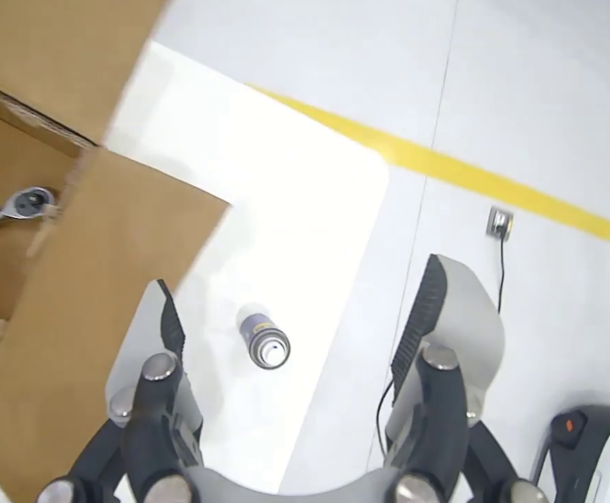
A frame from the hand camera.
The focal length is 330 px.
[request] In this picture, how far from the camera is the spot at pixel (356, 348)?
[reply] 42.2 inches.
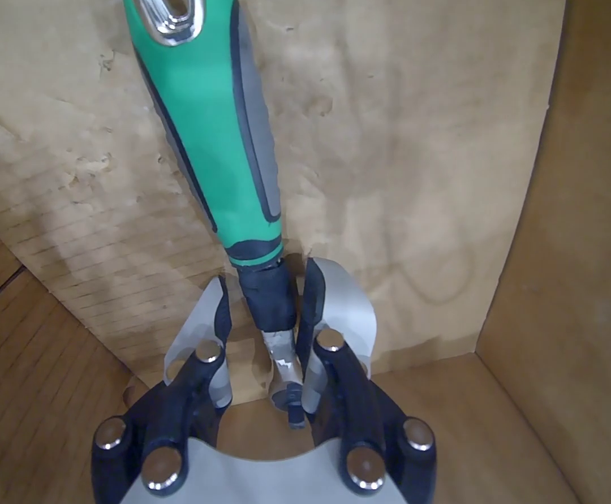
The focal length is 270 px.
[request] In this picture, how far from the camera is the spot at pixel (382, 168)?
[reply] 4.4 inches.
